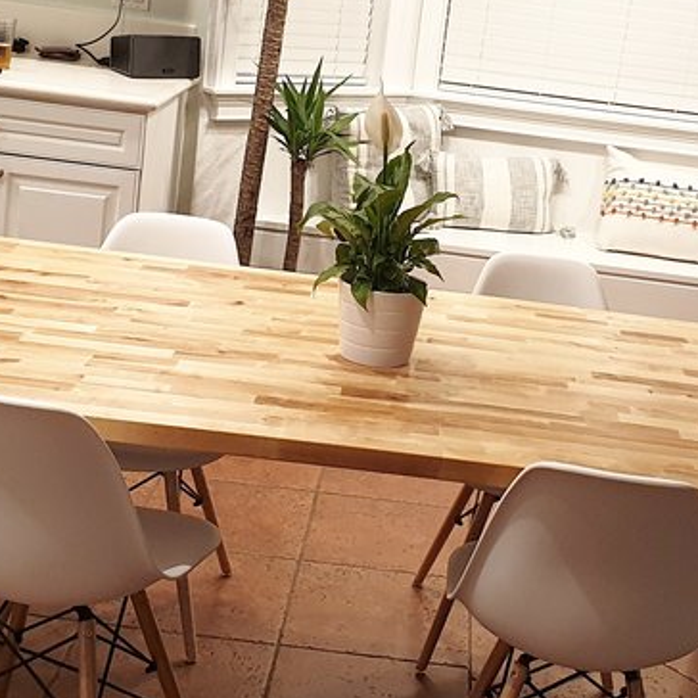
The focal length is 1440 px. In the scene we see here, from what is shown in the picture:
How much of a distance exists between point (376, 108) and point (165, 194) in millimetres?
2236

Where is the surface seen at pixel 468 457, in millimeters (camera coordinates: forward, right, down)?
(2354, 195, 175)

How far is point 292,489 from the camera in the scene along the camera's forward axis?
4.06 metres

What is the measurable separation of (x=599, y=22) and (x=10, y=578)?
150 inches

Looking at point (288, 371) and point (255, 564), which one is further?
point (255, 564)

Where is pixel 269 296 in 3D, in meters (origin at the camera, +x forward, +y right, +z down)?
(3.15, -0.17, -0.12)

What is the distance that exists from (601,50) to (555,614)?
3.63 metres

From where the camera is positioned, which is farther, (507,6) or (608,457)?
(507,6)

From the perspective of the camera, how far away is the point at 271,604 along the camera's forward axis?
135 inches

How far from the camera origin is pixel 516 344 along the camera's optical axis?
9.85ft

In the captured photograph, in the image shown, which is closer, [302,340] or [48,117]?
[302,340]

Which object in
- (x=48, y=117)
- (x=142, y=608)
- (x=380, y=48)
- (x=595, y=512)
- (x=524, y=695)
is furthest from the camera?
(x=380, y=48)

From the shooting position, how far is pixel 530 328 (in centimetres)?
312

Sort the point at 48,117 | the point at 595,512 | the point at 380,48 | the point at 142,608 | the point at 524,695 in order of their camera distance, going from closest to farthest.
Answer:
the point at 595,512, the point at 142,608, the point at 524,695, the point at 48,117, the point at 380,48

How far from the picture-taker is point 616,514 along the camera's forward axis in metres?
2.18

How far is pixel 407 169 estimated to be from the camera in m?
2.67

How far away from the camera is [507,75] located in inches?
218

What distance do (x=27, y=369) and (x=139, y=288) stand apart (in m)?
0.58

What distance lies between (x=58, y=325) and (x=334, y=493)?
144 cm

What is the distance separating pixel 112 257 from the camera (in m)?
3.30

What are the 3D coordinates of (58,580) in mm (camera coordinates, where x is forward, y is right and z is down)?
(2357, -455, 361)

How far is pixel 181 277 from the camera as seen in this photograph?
322 centimetres

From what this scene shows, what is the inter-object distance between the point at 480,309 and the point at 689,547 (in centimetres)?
111
